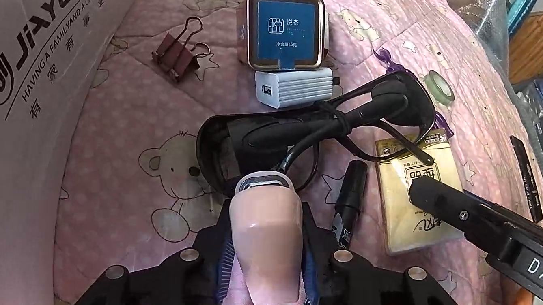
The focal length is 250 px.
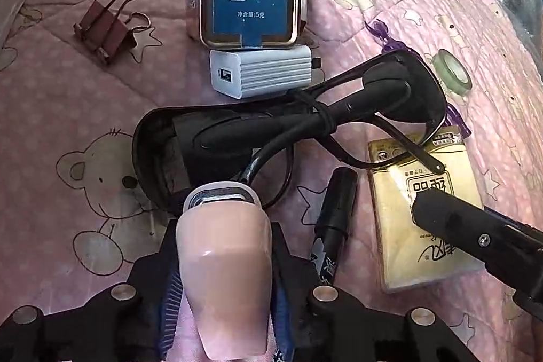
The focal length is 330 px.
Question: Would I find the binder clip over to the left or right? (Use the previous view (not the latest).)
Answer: left

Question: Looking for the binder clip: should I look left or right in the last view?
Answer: left

